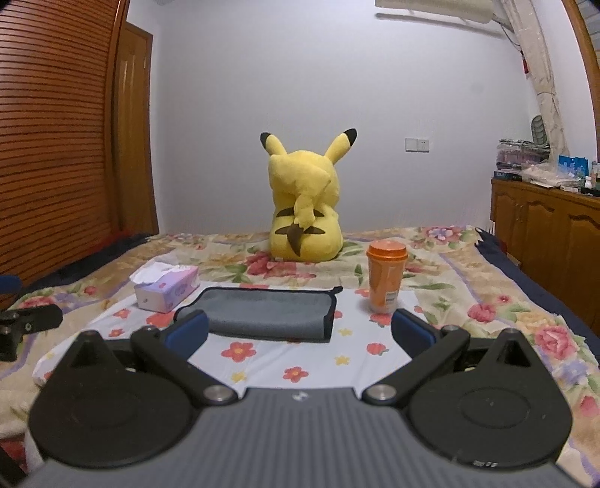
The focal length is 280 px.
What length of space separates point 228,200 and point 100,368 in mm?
1958

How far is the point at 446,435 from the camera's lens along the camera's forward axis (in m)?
0.038

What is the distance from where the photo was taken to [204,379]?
0.200 feet

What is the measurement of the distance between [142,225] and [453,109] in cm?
238.4

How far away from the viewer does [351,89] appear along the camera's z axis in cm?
159.7

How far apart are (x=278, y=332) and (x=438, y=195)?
65.32 inches

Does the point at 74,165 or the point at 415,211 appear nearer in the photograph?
the point at 74,165

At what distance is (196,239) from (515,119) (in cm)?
222.3

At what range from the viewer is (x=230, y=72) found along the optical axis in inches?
64.78

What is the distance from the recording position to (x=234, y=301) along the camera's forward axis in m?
0.574

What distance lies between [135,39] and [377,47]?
1.818 meters

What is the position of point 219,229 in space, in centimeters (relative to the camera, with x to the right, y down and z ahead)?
(-61.4, -12.6, 199.3)

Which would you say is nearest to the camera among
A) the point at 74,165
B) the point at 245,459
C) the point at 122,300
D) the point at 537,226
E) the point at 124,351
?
the point at 245,459

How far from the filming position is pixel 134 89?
1.554 m

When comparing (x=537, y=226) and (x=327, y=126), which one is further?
(x=327, y=126)

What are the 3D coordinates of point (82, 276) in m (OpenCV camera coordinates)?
(-0.680, 0.091, 0.659)

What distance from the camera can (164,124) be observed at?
1.807 meters

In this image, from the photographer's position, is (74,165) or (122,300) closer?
(122,300)

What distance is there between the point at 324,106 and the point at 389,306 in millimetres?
1534

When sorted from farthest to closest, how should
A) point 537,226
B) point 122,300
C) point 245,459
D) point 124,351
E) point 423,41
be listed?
point 423,41, point 537,226, point 122,300, point 124,351, point 245,459

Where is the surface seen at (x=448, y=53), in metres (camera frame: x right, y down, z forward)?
(1.031, -1.363, 1.394)

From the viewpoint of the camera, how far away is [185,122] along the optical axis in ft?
5.868

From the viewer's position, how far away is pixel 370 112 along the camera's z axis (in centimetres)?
162.4
